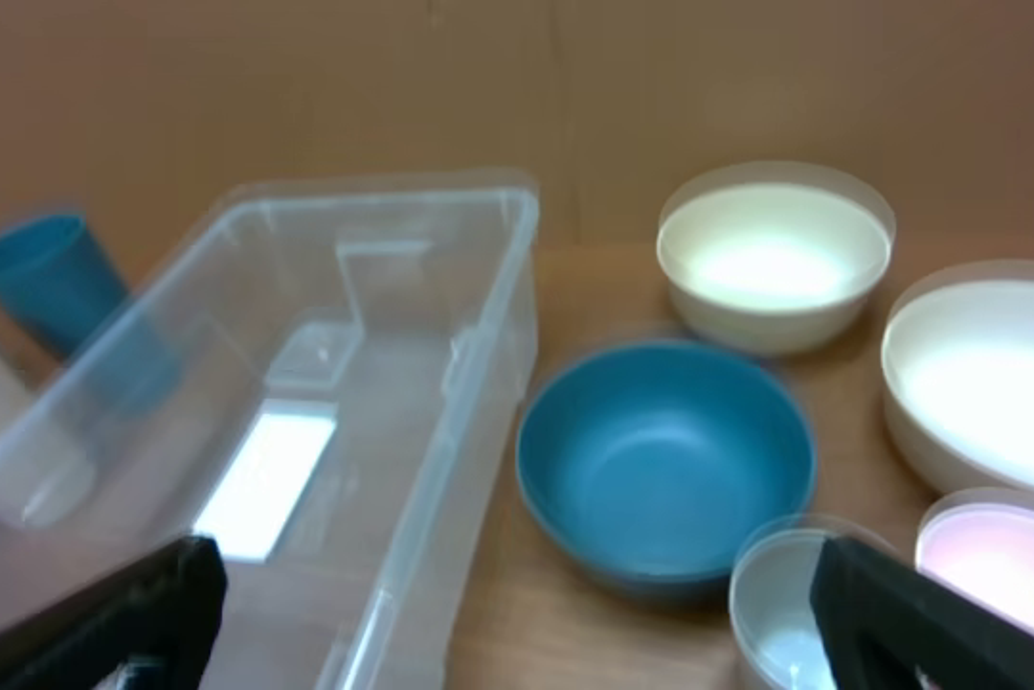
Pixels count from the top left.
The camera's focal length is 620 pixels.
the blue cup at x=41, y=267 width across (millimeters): 76
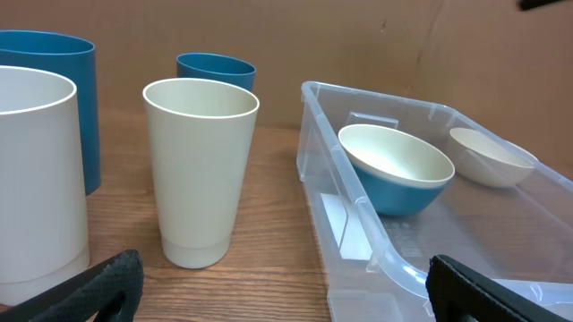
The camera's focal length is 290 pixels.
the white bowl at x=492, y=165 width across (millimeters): 61
